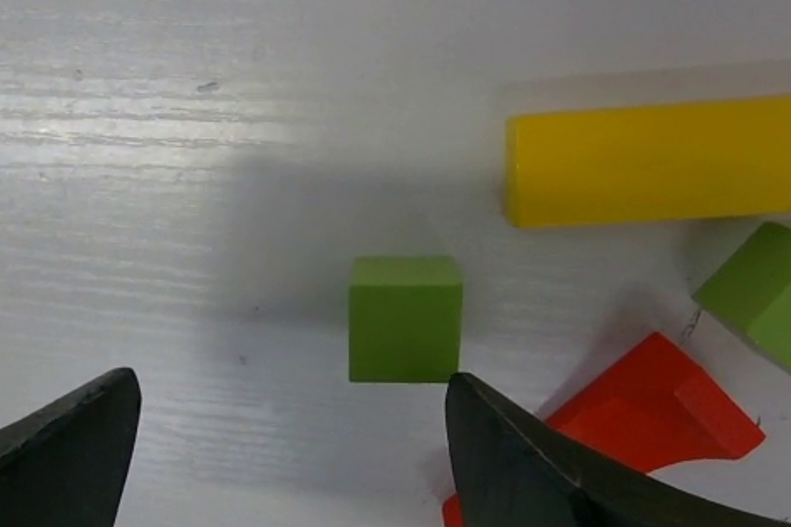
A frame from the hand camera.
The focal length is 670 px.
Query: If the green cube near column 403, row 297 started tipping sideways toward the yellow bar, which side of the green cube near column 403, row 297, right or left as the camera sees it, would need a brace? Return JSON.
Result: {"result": "right"}
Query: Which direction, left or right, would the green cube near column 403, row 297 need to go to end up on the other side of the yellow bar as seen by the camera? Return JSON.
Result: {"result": "right"}
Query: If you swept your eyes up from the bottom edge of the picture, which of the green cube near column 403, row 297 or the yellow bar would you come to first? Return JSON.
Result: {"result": "the green cube"}
